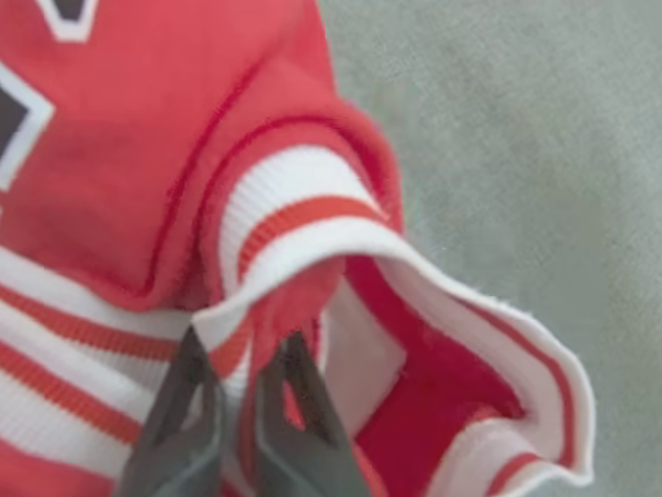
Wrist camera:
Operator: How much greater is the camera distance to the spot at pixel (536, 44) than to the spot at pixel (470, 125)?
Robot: approximately 4.5 centimetres
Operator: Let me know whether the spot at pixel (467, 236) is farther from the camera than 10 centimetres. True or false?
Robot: true
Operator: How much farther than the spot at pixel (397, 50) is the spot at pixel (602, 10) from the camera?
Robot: approximately 9.6 centimetres
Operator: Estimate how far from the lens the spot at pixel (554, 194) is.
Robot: approximately 28.6 centimetres
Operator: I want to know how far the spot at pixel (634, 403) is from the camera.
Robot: approximately 27.1 centimetres
